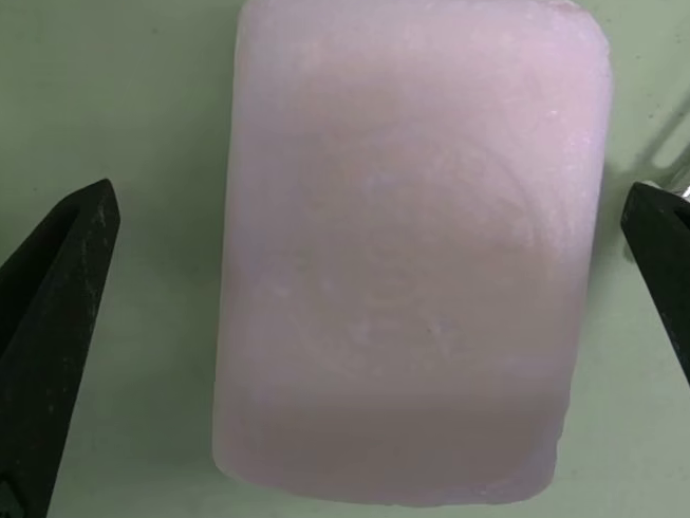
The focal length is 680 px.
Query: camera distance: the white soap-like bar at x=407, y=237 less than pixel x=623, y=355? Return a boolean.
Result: true
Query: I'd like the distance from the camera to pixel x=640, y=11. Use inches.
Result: 5 in
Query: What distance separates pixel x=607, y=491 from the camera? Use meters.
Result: 0.15 m
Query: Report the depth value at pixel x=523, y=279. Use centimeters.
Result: 11 cm
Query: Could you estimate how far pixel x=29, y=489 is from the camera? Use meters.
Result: 0.08 m
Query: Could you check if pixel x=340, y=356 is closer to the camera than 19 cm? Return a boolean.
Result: true
